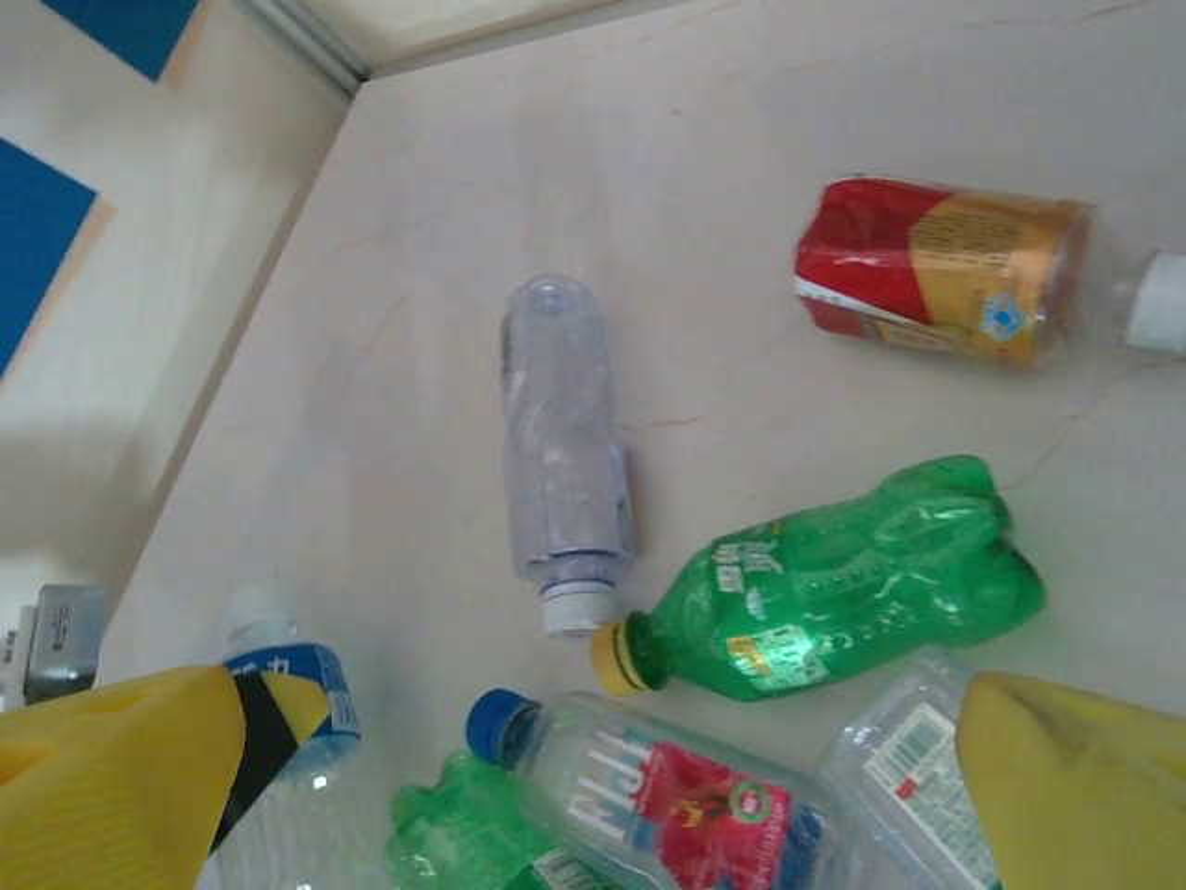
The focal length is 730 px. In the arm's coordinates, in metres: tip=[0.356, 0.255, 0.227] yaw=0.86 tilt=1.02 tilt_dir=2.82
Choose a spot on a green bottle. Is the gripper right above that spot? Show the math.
Green bottle: at (834, 584)
Spot straight below the gripper: (873, 754)
Gap right in the image ≈ -0.005 m
Gap up in the image ≈ 0.050 m
Image right, in the arm's axes = (cos(yaw), sin(yaw)) = (cos(0.86), sin(0.86)) = (0.652, 0.758)
Image up, in the arm's axes = (-sin(yaw), cos(yaw)) = (-0.758, 0.652)
Move = gap right · image right + gap up · image up = -0.005 · (0.652, 0.758) + 0.050 · (-0.758, 0.652) = (-0.041, 0.029) m
New position = tip + move = (0.356, 0.255) + (-0.041, 0.029) = (0.315, 0.284) m
Distance to move = √((-0.041)² + 0.029²) = 0.050 m
Lined up (within 0.02 m)? 0.050 ≥ 0.02, so no
